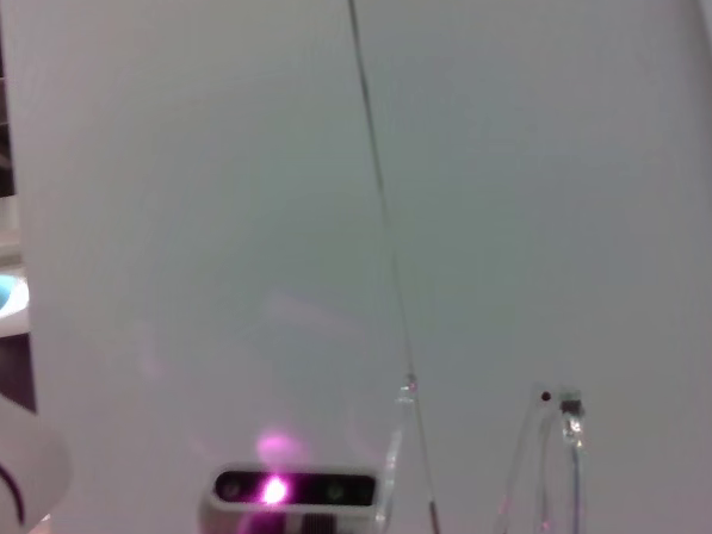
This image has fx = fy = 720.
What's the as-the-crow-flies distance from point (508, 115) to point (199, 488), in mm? 522mm
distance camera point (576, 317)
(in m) 0.777m
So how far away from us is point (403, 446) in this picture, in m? 0.758m
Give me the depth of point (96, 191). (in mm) 808mm
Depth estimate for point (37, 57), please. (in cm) 83.2cm
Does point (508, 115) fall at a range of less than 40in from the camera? Yes
